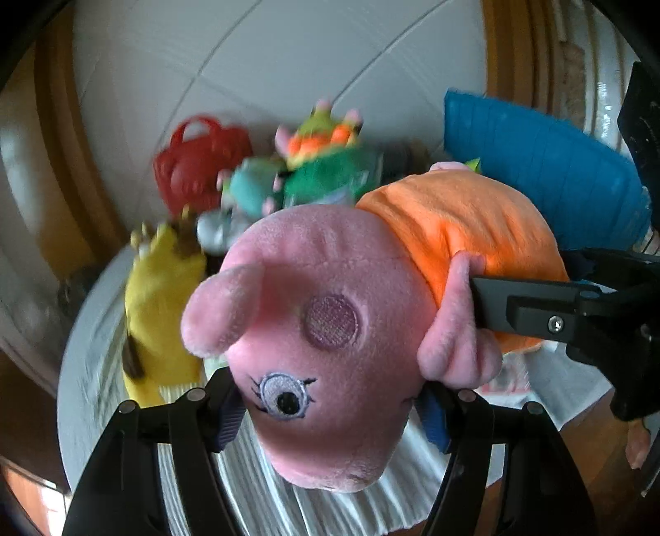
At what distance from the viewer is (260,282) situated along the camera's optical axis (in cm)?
8.7

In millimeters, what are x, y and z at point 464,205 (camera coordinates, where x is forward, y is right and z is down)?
(97, 59, -32)

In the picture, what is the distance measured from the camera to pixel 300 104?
0.69m

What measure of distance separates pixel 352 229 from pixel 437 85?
101.5cm

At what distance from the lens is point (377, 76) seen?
0.66 metres

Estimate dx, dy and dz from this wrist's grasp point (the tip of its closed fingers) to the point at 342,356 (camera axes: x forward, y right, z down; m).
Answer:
(-0.048, 0.005, -0.009)

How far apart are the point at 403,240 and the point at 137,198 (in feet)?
3.33

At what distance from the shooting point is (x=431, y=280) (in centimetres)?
9.1

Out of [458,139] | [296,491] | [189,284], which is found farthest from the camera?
[458,139]

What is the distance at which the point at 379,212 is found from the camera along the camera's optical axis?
0.346 feet

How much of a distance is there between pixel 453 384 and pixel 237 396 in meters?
0.08

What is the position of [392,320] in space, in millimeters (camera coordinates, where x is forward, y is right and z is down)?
(86, 22, 14)

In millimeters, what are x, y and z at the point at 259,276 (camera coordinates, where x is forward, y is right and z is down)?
(87, -24, -1)

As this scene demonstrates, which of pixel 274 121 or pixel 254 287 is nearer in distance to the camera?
pixel 254 287

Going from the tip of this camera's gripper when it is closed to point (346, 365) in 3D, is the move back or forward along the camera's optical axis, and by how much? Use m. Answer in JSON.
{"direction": "back", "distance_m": 0.049}

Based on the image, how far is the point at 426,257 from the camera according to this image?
93 mm

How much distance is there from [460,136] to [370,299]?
2.161 feet

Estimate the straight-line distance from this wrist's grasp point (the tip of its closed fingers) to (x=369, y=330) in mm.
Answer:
51

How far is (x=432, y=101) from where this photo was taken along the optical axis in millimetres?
738

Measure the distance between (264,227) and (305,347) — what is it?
1.92 inches

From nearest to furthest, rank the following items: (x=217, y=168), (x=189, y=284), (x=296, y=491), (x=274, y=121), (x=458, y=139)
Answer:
1. (x=296, y=491)
2. (x=189, y=284)
3. (x=458, y=139)
4. (x=217, y=168)
5. (x=274, y=121)

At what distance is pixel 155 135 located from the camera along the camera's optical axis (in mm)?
607

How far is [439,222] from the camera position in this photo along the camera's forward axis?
94mm

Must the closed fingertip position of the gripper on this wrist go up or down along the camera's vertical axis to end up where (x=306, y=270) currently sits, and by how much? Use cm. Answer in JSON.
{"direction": "up", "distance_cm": 3.8}

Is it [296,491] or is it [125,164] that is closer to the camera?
[296,491]

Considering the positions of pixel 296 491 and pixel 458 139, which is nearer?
pixel 296 491

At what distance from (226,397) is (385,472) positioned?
0.24 meters
